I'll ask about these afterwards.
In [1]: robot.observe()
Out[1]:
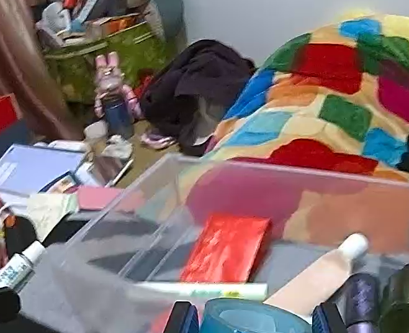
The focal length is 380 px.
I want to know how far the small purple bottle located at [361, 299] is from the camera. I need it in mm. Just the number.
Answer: 227
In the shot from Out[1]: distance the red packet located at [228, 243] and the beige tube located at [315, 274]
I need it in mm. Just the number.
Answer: 76
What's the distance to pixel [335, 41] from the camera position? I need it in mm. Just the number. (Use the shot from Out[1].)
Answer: 805
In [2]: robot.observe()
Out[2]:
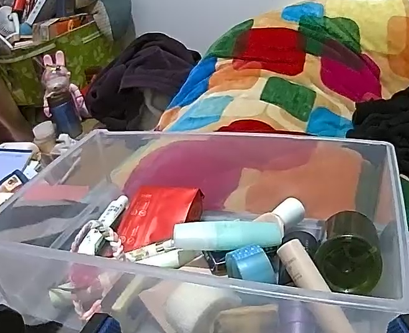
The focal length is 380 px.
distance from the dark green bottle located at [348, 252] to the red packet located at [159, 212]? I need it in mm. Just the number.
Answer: 158
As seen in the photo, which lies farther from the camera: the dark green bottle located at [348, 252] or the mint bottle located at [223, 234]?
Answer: mint bottle
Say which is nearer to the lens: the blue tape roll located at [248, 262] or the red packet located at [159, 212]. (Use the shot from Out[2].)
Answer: blue tape roll
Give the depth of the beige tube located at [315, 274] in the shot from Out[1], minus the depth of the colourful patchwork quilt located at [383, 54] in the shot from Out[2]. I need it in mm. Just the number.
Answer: -476
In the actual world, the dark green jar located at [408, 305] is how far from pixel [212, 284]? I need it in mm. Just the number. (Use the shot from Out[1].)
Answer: 146
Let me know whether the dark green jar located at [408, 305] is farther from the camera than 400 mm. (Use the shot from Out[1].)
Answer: nope
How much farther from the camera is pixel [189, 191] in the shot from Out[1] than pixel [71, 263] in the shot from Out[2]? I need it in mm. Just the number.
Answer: 176
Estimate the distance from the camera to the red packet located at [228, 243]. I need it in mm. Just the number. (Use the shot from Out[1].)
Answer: 310
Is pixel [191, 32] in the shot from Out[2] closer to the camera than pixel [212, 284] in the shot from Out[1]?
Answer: nope
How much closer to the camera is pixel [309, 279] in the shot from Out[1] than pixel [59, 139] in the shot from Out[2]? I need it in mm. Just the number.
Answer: 821
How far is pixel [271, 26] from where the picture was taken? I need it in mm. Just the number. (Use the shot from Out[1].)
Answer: 1737
